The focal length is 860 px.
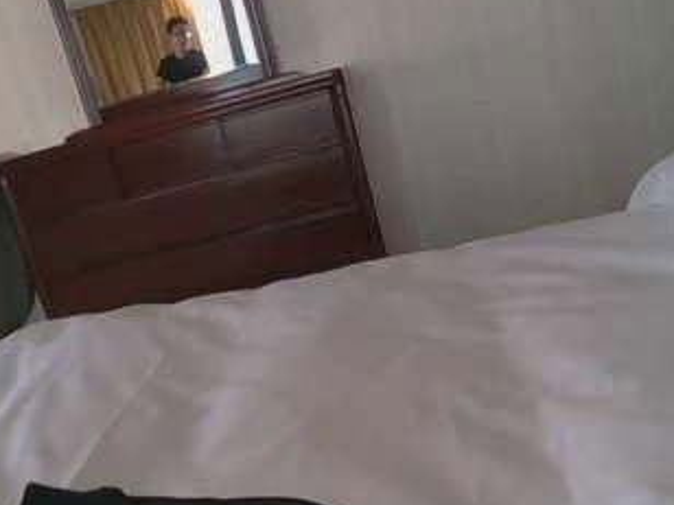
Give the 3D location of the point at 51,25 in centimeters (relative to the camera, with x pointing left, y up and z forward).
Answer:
(101.4, 80.0, 314.3)

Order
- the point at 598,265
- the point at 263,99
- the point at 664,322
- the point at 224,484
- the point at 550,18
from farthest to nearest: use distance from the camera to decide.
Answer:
the point at 550,18 > the point at 263,99 > the point at 598,265 > the point at 664,322 > the point at 224,484

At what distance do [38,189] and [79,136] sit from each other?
219 millimetres

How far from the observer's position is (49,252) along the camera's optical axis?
2.83m

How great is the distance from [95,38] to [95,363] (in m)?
2.33

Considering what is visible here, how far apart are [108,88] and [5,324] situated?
3.013 ft

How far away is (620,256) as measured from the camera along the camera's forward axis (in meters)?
0.98

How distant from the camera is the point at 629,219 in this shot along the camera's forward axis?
1.17 m

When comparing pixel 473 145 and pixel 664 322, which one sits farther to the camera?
pixel 473 145

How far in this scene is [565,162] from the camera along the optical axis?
317.7cm

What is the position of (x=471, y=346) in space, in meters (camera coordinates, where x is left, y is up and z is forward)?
(-0.127, -0.090, 0.806)

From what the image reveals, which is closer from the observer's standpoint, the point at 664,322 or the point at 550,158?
the point at 664,322

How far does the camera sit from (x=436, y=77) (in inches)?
123.46

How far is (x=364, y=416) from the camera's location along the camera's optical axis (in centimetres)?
69.3

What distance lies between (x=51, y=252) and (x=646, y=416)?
2540 mm

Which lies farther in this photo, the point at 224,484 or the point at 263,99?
the point at 263,99

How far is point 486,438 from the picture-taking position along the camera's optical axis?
61.1 cm

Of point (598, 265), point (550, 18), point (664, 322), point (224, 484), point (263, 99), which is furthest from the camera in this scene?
point (550, 18)

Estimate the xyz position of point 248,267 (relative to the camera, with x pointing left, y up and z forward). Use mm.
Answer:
(288, -55, 2805)

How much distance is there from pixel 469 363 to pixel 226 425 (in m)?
0.22

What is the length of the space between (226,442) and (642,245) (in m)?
0.56

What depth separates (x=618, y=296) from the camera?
826 millimetres

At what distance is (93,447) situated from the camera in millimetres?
759
